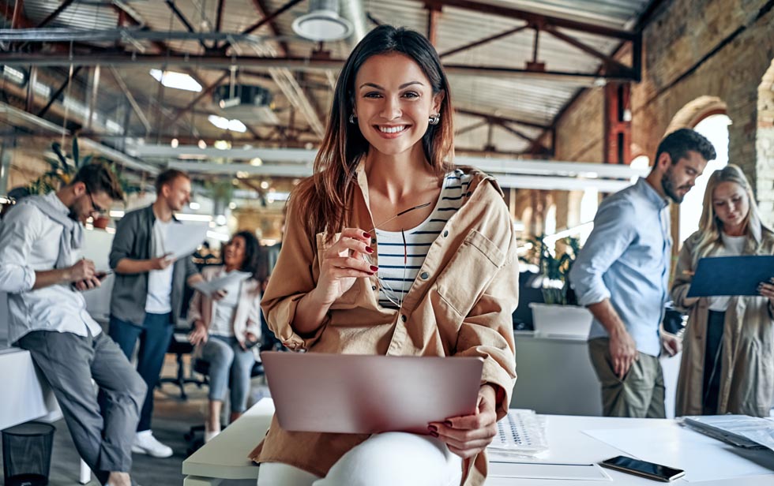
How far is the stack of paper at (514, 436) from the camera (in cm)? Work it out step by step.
Edges: (488, 448), (548, 448)
Physical size ≈ 14.5 cm
Apparent size = 548 - 488 = 60 px
Focal length ≈ 600 px
Depth = focal length × physical size / apparent size = 600 × 14.5 / 60 = 145.0 cm
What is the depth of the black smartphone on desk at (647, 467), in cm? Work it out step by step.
Edges: (604, 459), (679, 478)
Physical size ≈ 16.0 cm
Apparent size = √((679 - 604)² + (478 - 459)²) = 77 px
Depth = focal length × physical size / apparent size = 600 × 16.0 / 77 = 124.7 cm
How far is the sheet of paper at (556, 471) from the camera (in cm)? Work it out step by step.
Edges: (489, 469), (605, 472)
Physical size ≈ 24.0 cm
Apparent size = √((605 - 489)² + (472 - 469)²) = 116 px
Depth = focal length × physical size / apparent size = 600 × 24.0 / 116 = 124.1 cm
